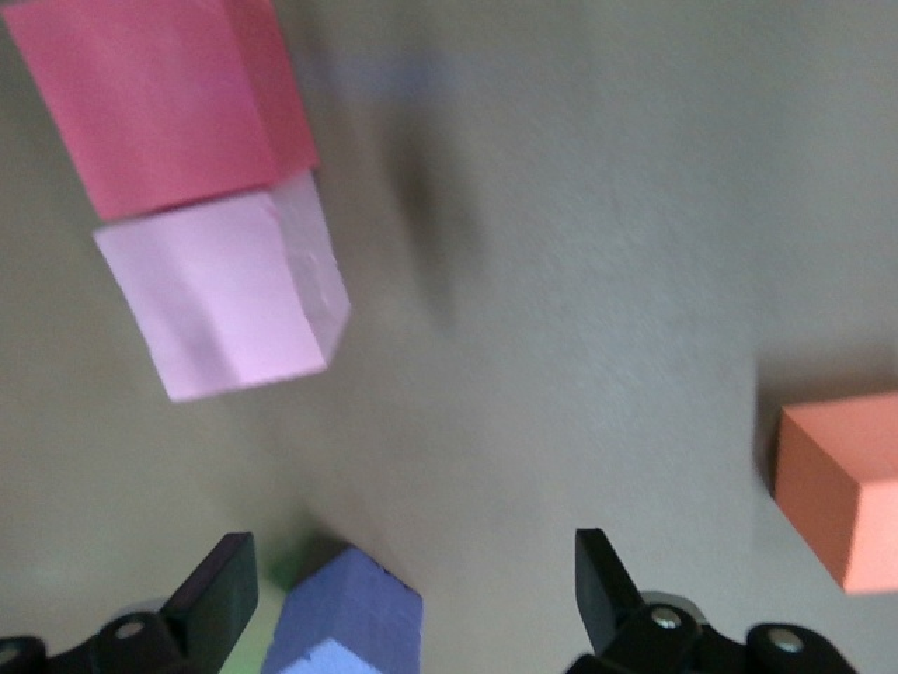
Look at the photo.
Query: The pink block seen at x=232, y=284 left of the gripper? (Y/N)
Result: Y
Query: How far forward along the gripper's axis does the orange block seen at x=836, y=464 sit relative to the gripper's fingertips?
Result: Looks like 57 millimeters.
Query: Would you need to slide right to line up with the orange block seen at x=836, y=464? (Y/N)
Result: Y
